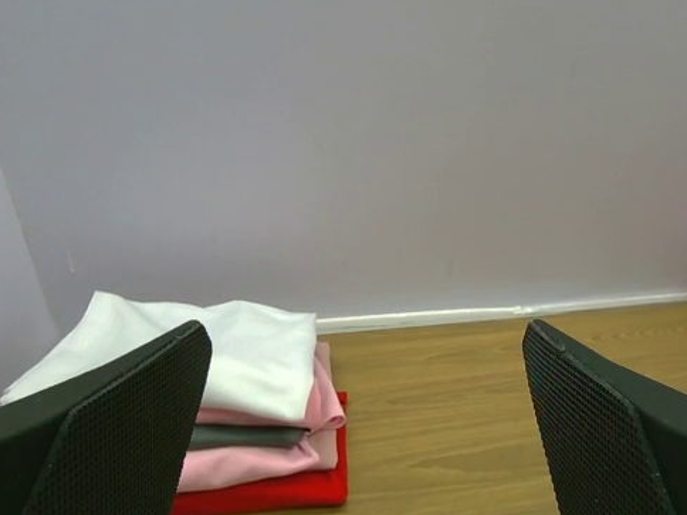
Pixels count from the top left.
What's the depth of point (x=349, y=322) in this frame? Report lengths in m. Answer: 0.757 metres.
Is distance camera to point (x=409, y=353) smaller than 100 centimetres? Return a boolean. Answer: True
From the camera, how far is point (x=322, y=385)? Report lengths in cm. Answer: 57.3 centimetres.
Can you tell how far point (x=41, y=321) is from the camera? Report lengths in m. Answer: 0.711 metres.
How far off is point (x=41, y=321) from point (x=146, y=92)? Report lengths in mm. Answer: 316 millimetres.
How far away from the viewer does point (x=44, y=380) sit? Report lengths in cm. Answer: 49.7 centimetres.
